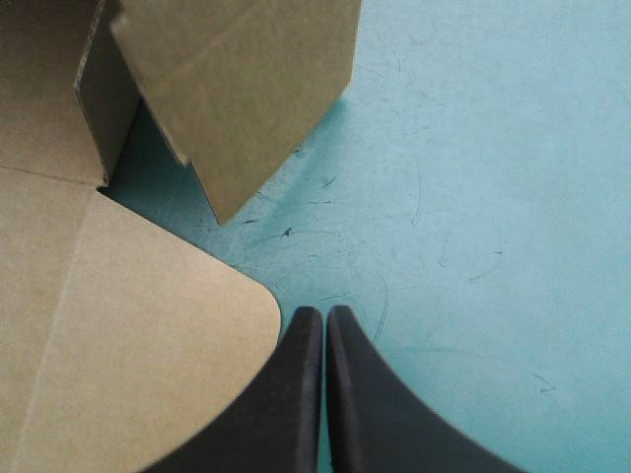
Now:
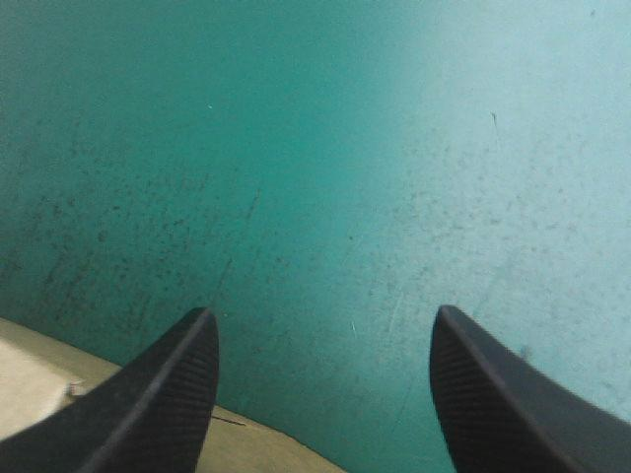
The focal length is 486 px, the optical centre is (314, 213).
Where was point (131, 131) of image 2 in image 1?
out of view
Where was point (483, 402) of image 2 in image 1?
on the gripper
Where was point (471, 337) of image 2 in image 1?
on the gripper
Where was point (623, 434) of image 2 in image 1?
on the gripper
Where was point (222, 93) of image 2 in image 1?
out of view
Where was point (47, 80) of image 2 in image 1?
out of view
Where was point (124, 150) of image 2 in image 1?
out of view
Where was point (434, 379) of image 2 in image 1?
on the gripper
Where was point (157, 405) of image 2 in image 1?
on the gripper
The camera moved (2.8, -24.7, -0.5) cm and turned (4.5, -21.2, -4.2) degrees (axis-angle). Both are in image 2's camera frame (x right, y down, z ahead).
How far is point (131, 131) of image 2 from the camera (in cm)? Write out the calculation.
Same point in image 1: out of view, so can't triangulate
Estimated depth ~ 41.2 cm
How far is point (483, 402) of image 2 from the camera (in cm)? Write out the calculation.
Same point in image 1: it moves with the camera, so can't triangulate
Estimated depth ~ 8.8 cm
